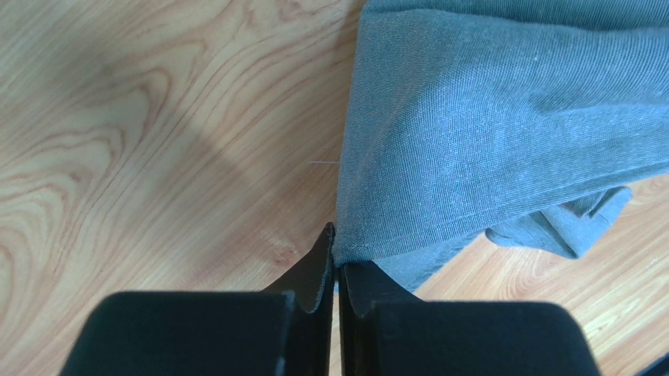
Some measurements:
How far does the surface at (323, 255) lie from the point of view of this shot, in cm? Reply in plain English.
The surface at (323, 255) lies at roughly 10.6 centimetres from the camera.
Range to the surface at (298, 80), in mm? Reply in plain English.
Looking through the camera, the surface at (298, 80) is about 140 millimetres away.
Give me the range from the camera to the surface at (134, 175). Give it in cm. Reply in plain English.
The depth of the surface at (134, 175) is 14.0 centimetres.
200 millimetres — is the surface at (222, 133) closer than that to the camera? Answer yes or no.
yes
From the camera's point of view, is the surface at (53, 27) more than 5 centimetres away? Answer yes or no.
yes
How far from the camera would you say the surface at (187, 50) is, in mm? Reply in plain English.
The camera is separated from the surface at (187, 50) by 128 millimetres.
